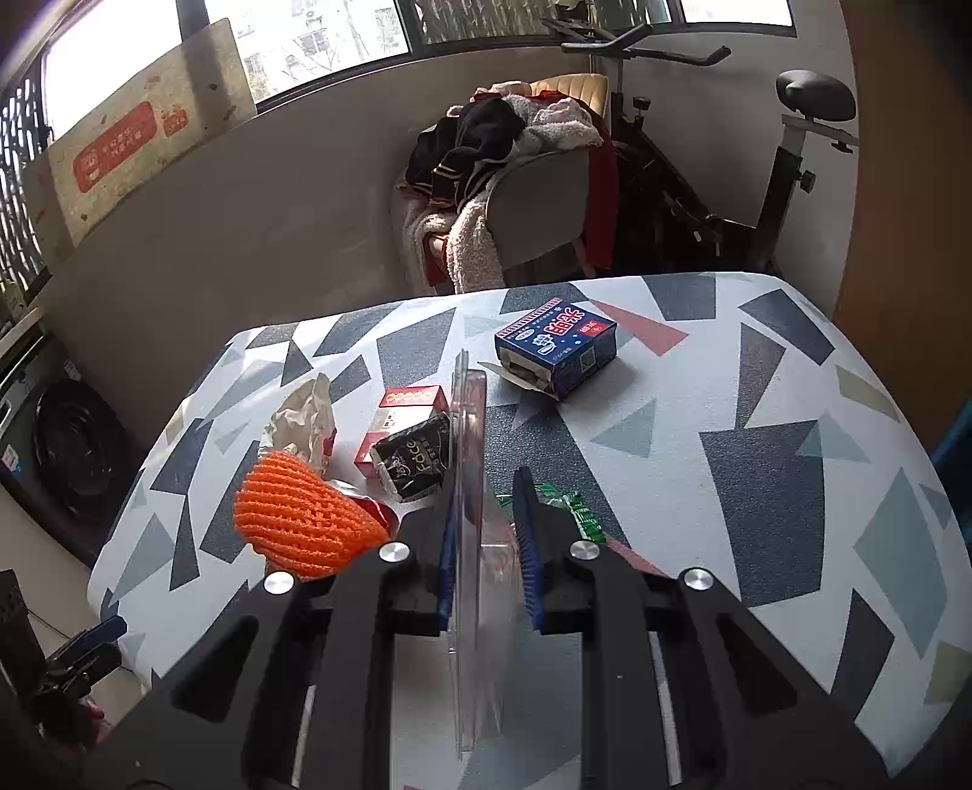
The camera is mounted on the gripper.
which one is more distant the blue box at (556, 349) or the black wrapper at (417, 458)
I'd go with the blue box.

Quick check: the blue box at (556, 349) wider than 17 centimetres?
no

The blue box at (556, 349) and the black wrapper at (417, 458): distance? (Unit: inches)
About 5.6 inches.

